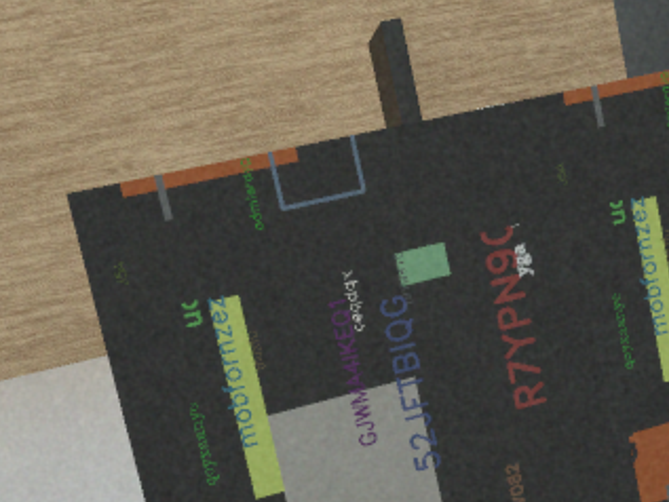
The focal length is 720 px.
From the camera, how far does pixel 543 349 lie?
28.0cm

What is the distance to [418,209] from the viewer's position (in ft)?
0.890

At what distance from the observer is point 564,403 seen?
283 millimetres

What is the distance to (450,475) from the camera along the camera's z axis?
283mm

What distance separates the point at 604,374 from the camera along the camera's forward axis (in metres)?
0.283

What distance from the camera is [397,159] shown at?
0.882ft

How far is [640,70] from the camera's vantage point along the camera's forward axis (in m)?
1.004
